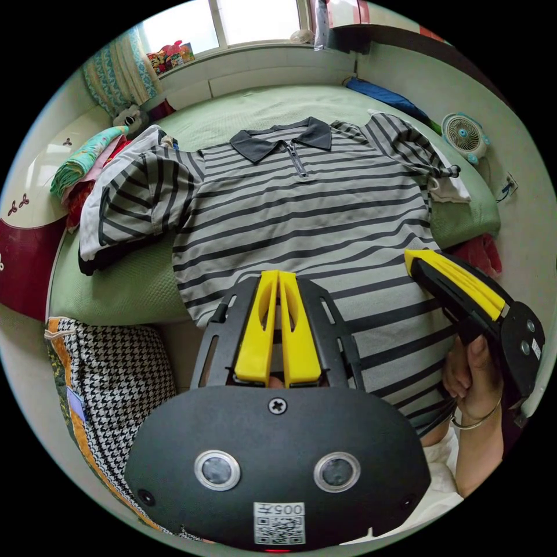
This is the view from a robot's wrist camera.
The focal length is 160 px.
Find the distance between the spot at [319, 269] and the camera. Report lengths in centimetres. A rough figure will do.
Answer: 20 centimetres
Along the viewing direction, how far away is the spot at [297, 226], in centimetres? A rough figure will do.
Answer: 24 centimetres
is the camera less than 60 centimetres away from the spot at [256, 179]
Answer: Yes
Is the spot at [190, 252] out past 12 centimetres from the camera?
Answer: Yes
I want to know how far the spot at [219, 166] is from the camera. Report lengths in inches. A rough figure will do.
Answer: 11 inches
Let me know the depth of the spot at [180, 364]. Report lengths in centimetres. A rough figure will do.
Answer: 56 centimetres
